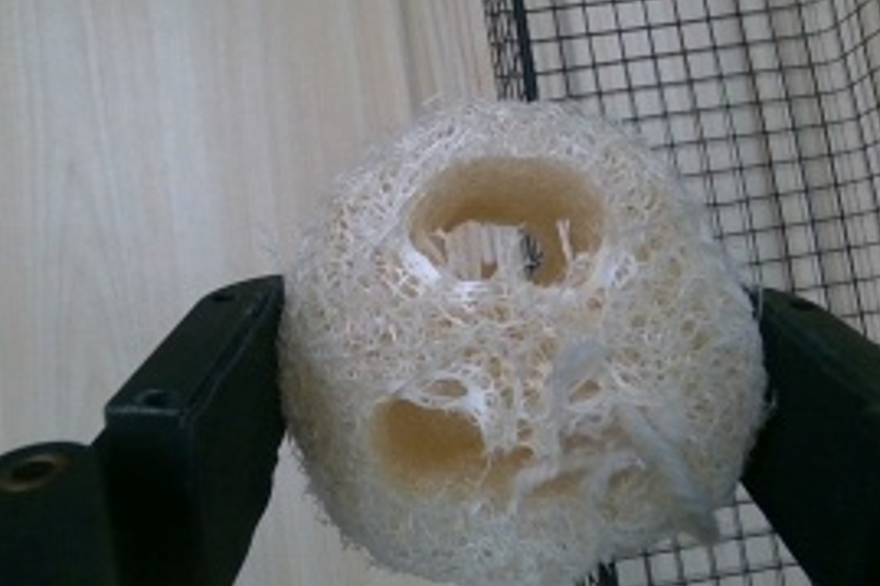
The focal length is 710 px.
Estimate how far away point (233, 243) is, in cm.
28.4
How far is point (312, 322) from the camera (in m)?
0.085
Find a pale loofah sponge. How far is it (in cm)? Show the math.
Location: (525, 365)
Edge pixels: (433, 115), (588, 567)
Size in pixels = sqrt((588 - 433)^2 + (567 - 115)^2) = 478 px
Actual size: about 5.6 cm
Depth = focal length * actual size / size in pixels = 710 * 5.6 / 478 = 8.3 cm
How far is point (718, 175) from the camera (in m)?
0.289
